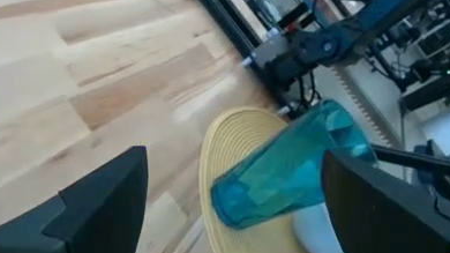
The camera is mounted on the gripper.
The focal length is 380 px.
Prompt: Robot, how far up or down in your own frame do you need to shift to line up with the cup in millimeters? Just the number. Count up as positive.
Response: -132

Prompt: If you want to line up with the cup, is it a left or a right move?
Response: right

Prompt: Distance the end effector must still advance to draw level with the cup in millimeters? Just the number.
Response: 216

